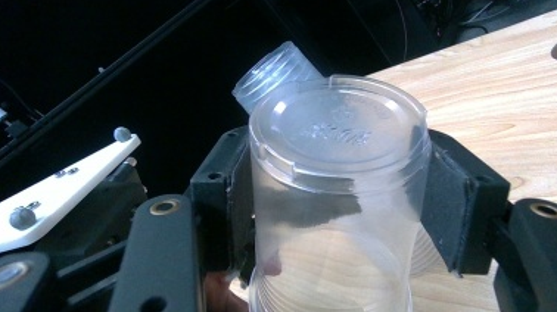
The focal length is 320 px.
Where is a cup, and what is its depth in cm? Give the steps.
Position in the image: (339, 140)
Edge pixels: (254, 195), (423, 195)
Apparent size = 423 - 254 = 169 px
Real size ≈ 4.6 cm
Distance from the camera = focal length * real size / apparent size = 320 * 4.6 / 169 = 8.7 cm
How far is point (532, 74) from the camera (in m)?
0.311
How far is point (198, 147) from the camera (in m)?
1.145
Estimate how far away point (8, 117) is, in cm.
93.3
